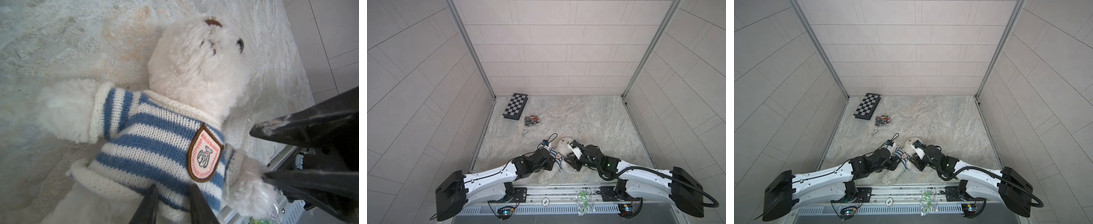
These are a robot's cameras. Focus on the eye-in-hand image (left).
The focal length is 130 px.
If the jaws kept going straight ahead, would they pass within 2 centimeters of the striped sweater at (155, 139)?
No

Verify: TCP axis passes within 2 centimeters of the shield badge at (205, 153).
No

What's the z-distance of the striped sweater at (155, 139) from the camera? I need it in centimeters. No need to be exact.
9 centimeters

